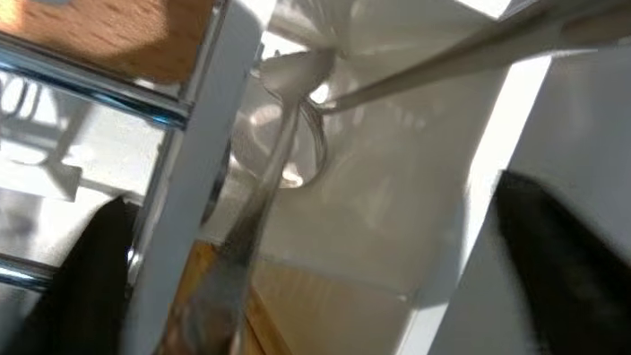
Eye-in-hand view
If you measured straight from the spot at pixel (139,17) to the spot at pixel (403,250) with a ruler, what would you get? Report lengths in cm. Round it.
8cm.
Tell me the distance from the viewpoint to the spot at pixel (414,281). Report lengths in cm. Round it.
15cm.
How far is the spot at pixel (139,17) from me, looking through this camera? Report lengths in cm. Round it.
13cm.
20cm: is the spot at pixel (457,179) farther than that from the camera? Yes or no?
No.
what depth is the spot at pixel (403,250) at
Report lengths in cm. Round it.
15cm.
